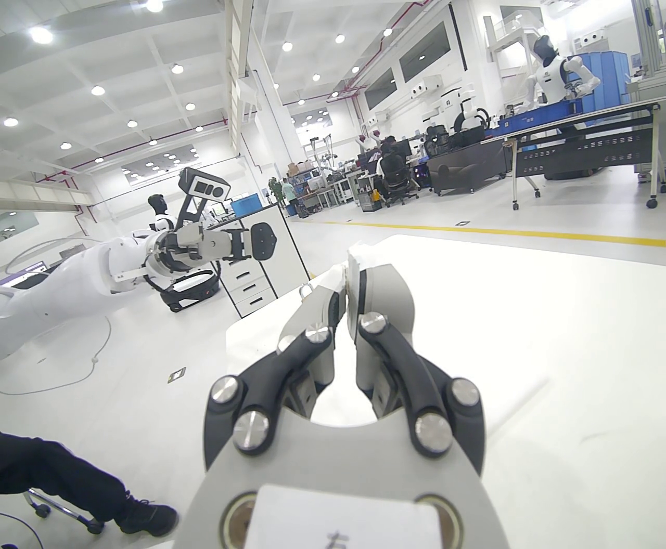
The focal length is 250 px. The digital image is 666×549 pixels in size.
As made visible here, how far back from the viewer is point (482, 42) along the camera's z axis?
4856mm

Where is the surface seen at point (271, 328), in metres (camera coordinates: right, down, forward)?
(-0.149, 0.152, 0.572)

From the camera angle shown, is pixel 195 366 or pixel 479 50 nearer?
pixel 195 366

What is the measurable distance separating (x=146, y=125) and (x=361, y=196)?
524.1 centimetres

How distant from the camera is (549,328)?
0.969ft

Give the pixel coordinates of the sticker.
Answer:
(341, 520)

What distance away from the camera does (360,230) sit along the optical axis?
405.4 centimetres

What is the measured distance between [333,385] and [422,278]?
0.29 metres

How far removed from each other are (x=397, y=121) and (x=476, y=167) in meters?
3.86

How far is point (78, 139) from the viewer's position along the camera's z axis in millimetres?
4578

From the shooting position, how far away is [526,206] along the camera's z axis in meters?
2.48

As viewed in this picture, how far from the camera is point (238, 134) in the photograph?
20.338 ft

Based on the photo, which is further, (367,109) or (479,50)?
(367,109)

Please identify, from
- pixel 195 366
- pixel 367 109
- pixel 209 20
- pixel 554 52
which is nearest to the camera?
pixel 195 366

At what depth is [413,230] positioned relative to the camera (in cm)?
315.1

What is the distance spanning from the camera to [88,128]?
444.1 cm

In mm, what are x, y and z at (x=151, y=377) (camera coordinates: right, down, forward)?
(-1656, 1032, 2097)

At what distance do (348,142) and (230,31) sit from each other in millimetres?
4118
